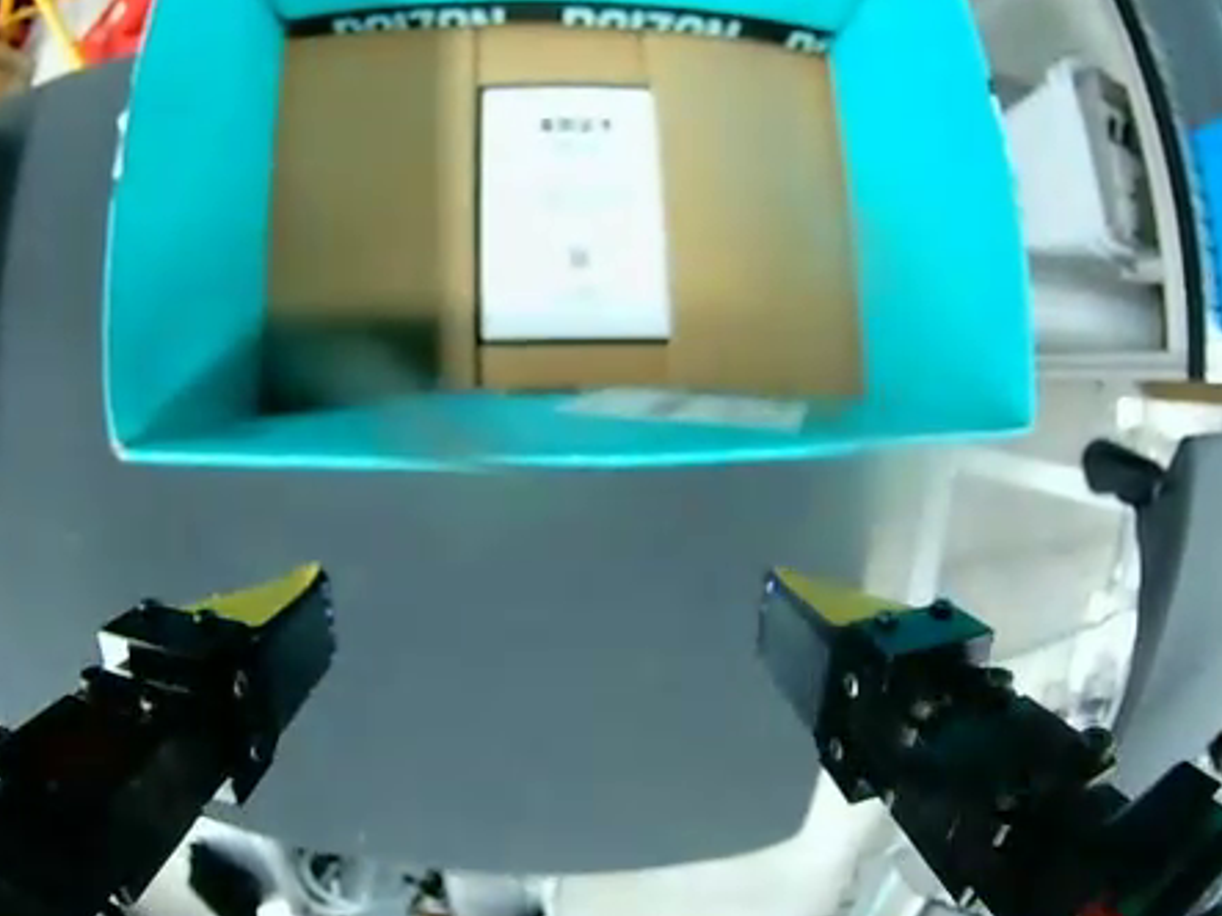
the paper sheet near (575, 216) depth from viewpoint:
0.35m
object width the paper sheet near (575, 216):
0.11m
